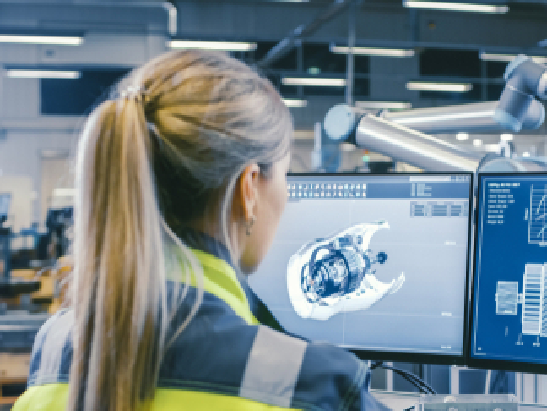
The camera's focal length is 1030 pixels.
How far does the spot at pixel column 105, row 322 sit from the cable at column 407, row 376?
Around 2.8 feet.
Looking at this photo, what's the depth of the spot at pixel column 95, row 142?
Roughly 4.1 feet.
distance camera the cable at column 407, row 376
The camera is 6.5 feet from the cable at column 407, row 376.
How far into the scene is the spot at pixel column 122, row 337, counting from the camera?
I'd estimate 4.0 feet.
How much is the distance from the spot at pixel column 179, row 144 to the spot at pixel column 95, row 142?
approx 0.3 feet
